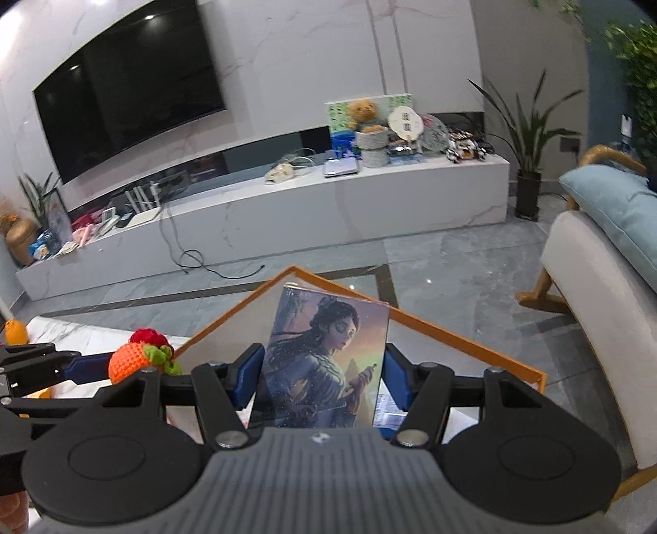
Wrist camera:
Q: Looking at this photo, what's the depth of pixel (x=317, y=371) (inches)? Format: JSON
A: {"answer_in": 4.8}
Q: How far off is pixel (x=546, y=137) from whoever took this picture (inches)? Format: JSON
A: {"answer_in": 38.6}
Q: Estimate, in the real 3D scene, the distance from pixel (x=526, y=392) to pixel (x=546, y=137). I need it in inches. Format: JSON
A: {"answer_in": 56.8}
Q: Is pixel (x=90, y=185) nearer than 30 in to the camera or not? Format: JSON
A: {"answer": false}
